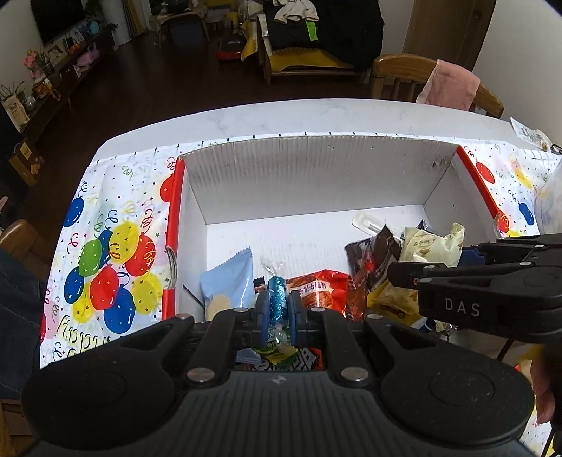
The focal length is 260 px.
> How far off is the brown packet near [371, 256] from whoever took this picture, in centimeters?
Roughly 23.0 cm.
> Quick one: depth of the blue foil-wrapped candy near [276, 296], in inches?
The camera is 5.5 in from the blue foil-wrapped candy near [276, 296].
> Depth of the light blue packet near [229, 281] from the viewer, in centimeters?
I'd say 19.5 cm.
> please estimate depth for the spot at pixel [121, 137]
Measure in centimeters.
Looks like 38.5 cm.
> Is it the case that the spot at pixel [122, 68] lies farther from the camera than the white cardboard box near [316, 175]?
Yes
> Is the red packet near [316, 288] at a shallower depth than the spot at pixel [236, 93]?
Yes
